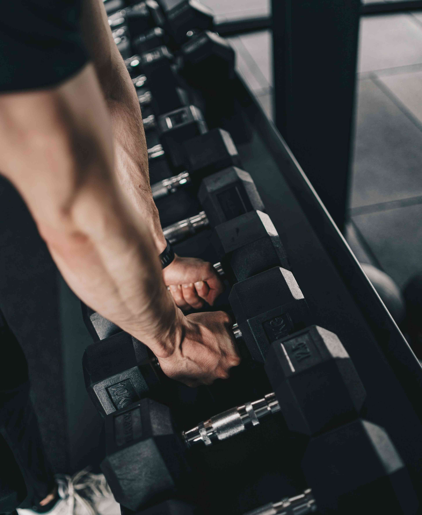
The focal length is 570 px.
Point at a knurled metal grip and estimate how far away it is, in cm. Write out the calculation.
Pixel: (231, 421)
Edge pixels: (184, 442), (277, 401)
Span in the image = √((277 - 184)² + (442 - 401)²) = 102 px
Physical span ≈ 13.5 cm
Depth = focal length · physical span / span in the image = 570 · 13.5 / 102 = 75.4 cm
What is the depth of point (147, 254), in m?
0.594
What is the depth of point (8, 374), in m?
0.888
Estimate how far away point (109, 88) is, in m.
0.900
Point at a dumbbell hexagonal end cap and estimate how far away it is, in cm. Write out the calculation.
Pixel: (143, 454)
Edge pixels: (140, 508), (142, 400)
Span in the image = √((142 - 140)² + (508 - 400)²) = 108 px
Physical span ≈ 13.2 cm
Depth = focal length · physical span / span in the image = 570 · 13.2 / 108 = 69.7 cm
